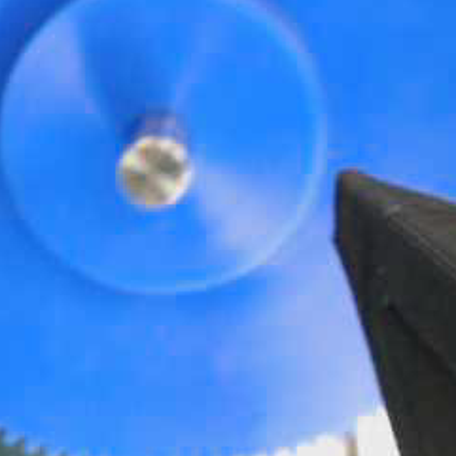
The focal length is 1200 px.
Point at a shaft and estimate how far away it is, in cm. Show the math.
Position in the image: (154, 165)
Edges: (155, 118), (155, 209)
Size in the image = 209 - 118 = 91 px
True size ~ 1.6 cm
Depth = focal length * true size / size in the image = 1200 * 1.6 / 91 = 21.1 cm
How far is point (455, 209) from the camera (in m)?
0.137
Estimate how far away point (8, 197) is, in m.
0.228
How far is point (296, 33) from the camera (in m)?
0.213
